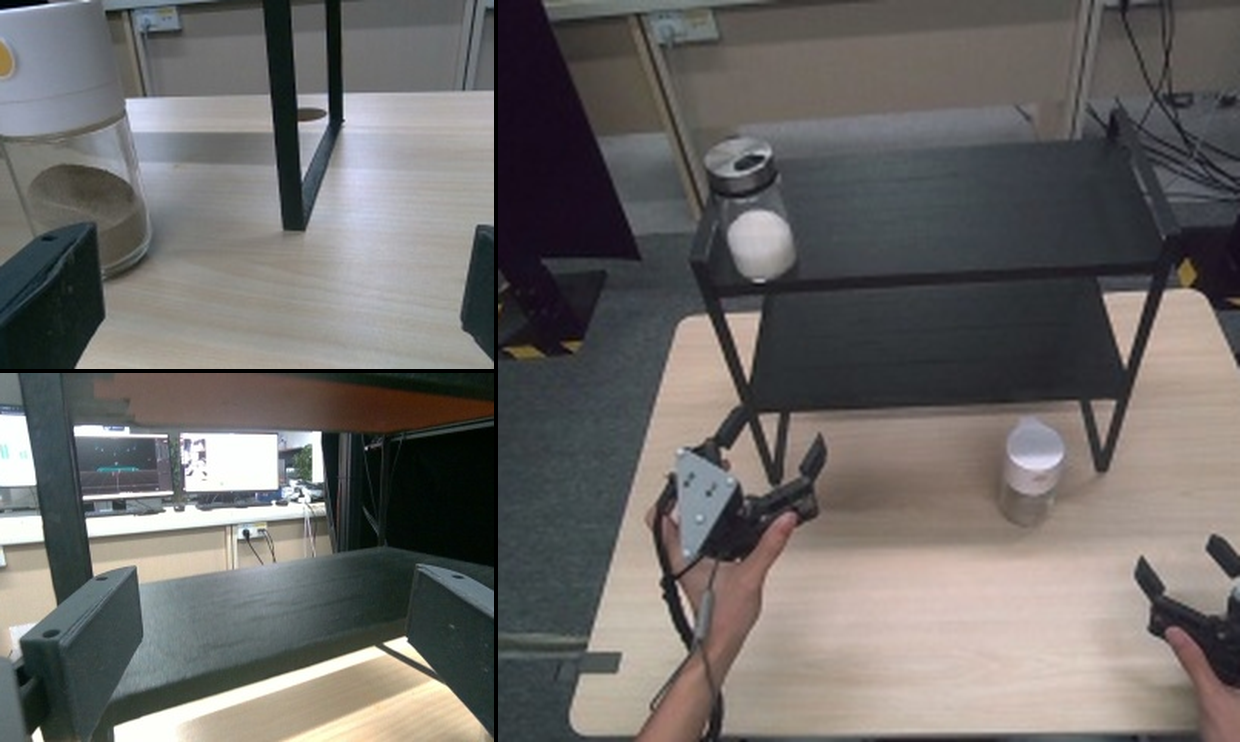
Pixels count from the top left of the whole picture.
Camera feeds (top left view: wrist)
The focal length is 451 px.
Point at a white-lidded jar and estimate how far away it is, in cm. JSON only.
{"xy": [59, 130], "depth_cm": 23.8}
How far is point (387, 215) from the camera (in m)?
0.326
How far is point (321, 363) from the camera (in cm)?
20.9
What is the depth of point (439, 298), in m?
0.242
